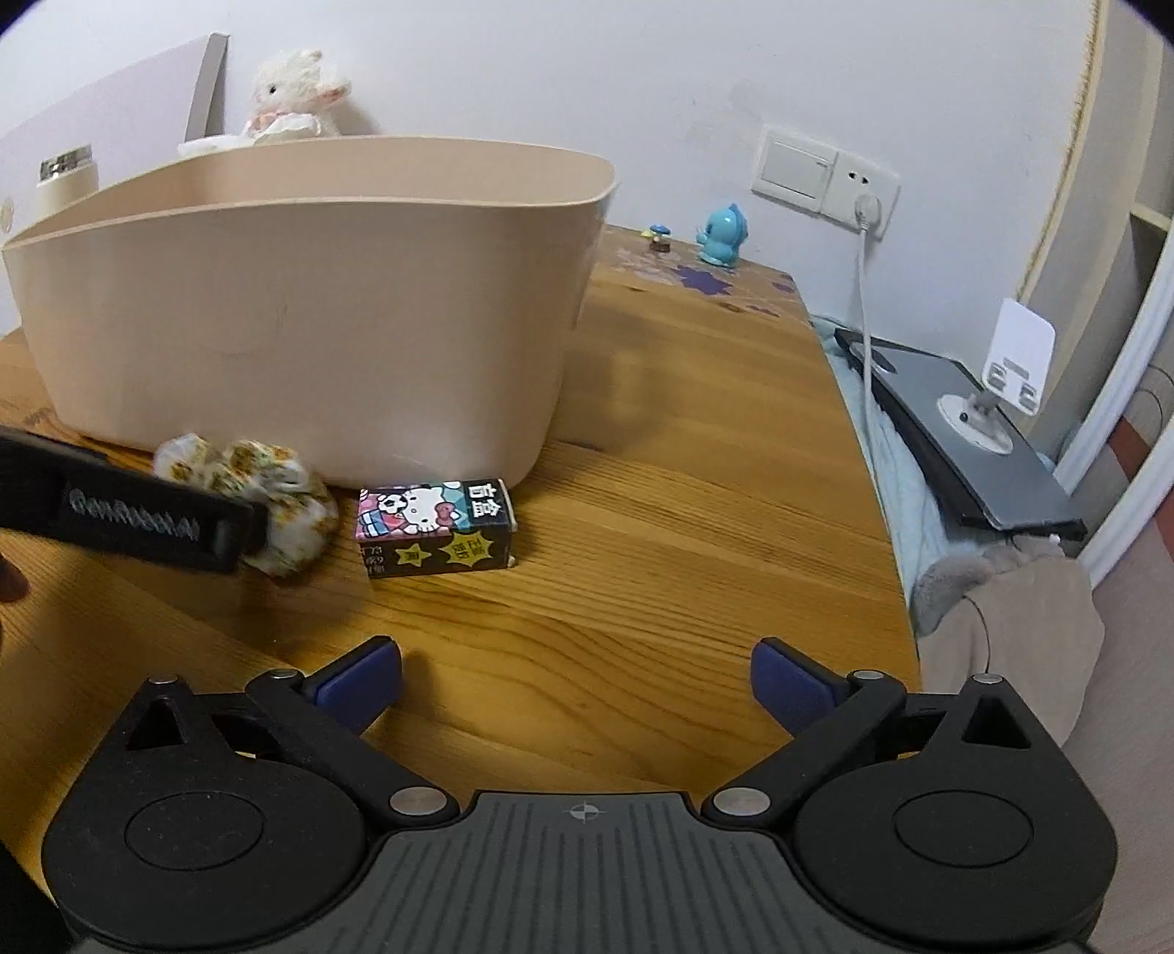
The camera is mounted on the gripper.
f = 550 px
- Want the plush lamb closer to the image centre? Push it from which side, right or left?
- left
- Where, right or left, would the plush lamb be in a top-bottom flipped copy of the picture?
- left
